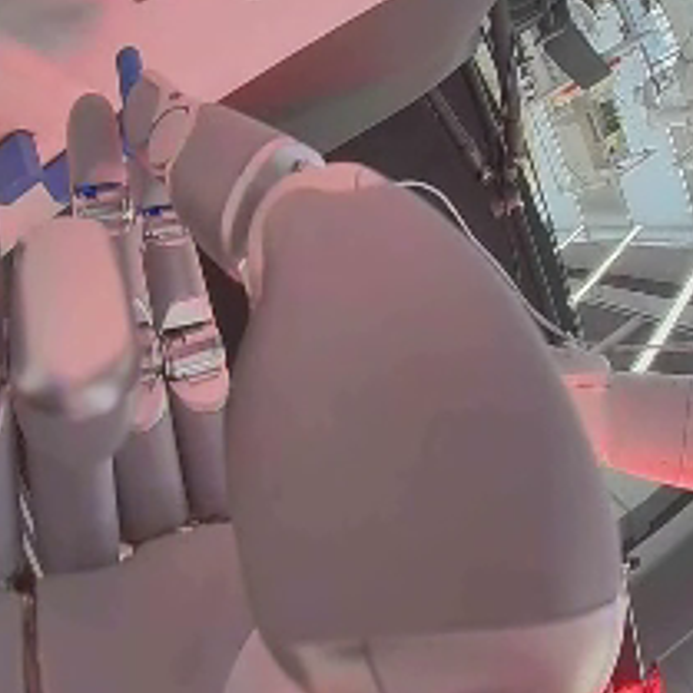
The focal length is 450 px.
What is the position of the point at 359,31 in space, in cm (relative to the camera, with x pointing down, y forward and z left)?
(-16.9, 27.2, -1.4)

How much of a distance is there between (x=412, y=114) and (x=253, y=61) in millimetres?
538

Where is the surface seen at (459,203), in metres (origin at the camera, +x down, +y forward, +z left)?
(-0.185, 0.725, -0.192)

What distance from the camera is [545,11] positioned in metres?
2.323

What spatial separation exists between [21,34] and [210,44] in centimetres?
9.4

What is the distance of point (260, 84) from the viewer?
0.260 metres

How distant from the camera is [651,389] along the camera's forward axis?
1.390 ft

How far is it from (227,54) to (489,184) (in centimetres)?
61.7

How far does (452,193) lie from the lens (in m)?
0.721

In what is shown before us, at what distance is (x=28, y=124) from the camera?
5.38 inches

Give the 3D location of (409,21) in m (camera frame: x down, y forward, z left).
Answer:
(-0.199, 0.309, -0.056)

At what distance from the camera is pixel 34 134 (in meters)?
0.145

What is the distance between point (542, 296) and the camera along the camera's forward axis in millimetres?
723

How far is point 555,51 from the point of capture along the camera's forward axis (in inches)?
95.81

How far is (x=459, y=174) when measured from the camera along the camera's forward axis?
2.370 ft
